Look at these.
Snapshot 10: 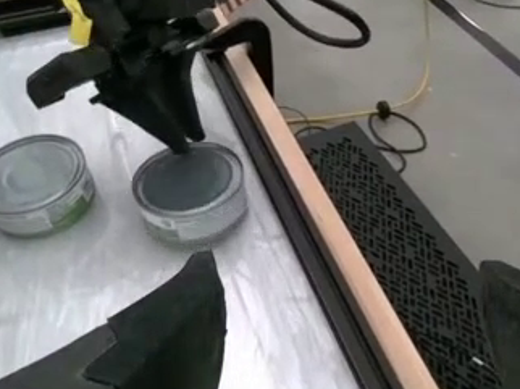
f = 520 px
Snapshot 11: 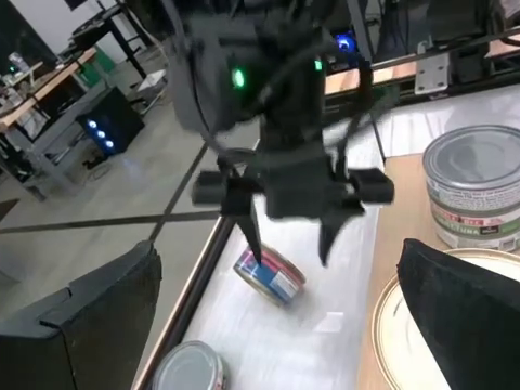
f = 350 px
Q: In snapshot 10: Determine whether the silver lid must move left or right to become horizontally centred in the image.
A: right
